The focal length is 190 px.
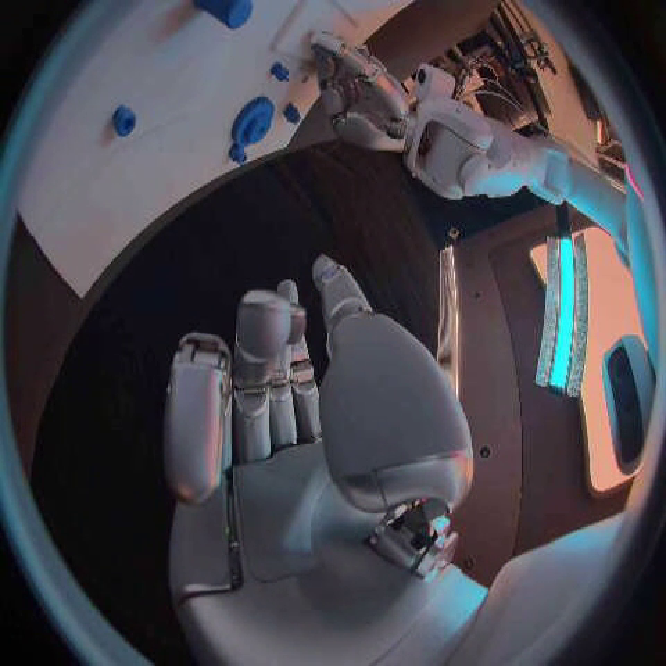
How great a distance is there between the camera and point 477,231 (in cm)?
203.9

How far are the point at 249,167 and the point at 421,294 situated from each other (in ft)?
5.66

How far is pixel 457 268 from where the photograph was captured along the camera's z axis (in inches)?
82.09

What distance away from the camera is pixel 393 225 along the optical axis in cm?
145.6

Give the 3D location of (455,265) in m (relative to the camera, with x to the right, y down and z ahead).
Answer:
(1.717, -0.725, 2.118)

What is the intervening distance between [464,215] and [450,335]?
1.47 m

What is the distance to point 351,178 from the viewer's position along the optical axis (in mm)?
1136

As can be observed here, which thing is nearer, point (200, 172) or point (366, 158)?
point (200, 172)

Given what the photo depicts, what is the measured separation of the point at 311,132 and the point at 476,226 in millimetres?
2865

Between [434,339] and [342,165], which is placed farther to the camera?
[434,339]

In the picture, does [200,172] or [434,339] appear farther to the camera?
[434,339]

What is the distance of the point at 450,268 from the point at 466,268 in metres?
0.23

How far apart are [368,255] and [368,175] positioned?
68.2 cm

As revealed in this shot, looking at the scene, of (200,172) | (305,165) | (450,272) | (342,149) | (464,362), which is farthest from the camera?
(450,272)

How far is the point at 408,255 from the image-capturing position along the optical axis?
5.167 ft

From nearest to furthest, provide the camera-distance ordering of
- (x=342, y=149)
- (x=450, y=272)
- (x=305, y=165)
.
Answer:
(x=305, y=165)
(x=342, y=149)
(x=450, y=272)

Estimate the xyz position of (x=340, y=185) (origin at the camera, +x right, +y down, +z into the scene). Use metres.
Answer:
(0.076, -0.741, 1.034)

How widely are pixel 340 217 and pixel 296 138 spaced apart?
722mm

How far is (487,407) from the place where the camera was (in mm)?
1169

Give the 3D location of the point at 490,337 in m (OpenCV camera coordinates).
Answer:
(1.542, 0.039, 1.383)

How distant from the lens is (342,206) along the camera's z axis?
3.306 ft

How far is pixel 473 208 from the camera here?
1894 millimetres

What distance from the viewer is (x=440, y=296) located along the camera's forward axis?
81.43 inches
